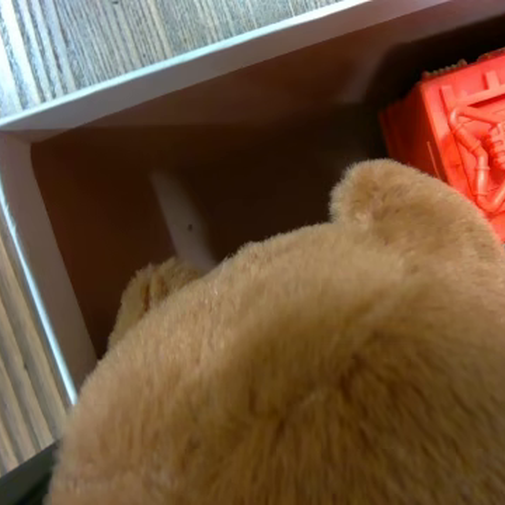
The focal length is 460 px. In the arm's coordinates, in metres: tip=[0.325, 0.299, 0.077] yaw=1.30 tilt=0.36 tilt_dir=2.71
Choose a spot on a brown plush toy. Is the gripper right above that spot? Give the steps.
Brown plush toy: at (319, 376)
Going straight down, the gripper lands at: (304, 322)
Gap right in the image ~ -0.002 m
Gap up in the image ~ 0.021 m (as if seen from straight overhead; perspective puts the point's pixel below the landing spot)
Image right, in the arm's axes = (cos(yaw), sin(yaw)) = (cos(1.30), sin(1.30)) = (0.267, 0.964)
Image up, in the arm's axes = (-sin(yaw), cos(yaw)) = (-0.964, 0.267)
Move = gap right * image right + gap up * image up = -0.002 * (0.267, 0.964) + 0.021 * (-0.964, 0.267) = (-0.021, 0.004) m
Goal = tip + move = (0.325, 0.299) + (-0.021, 0.004) = (0.304, 0.303) m
Length of the move = sqrt((-0.021)**2 + 0.004**2) = 0.021 m
Lined up (within 0.02 m)? 0.021 >= 0.02, so no
